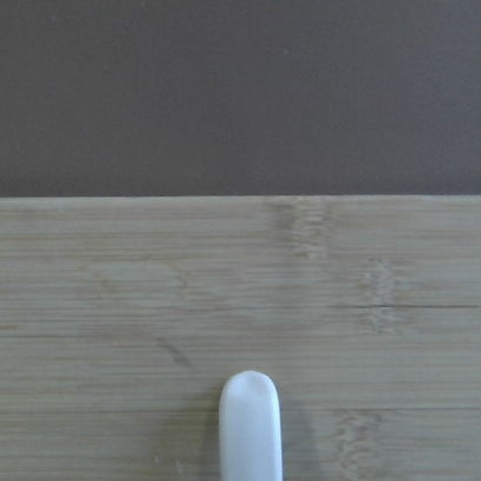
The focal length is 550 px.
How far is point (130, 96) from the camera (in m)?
0.18
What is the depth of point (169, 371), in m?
0.16
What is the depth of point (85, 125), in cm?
18.2
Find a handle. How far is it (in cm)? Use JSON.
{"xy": [251, 452], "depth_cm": 14.7}
